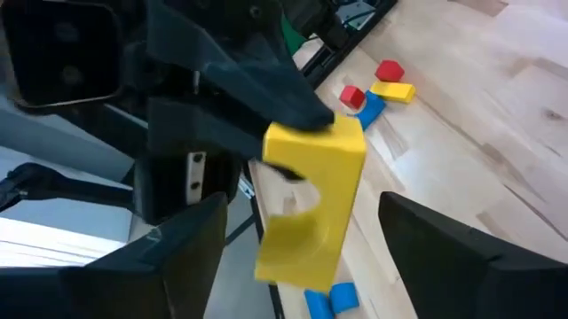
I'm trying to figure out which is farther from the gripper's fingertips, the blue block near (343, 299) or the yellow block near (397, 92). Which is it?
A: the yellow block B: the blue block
A
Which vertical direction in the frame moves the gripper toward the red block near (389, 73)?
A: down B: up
B
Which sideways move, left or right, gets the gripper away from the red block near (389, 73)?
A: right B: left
B
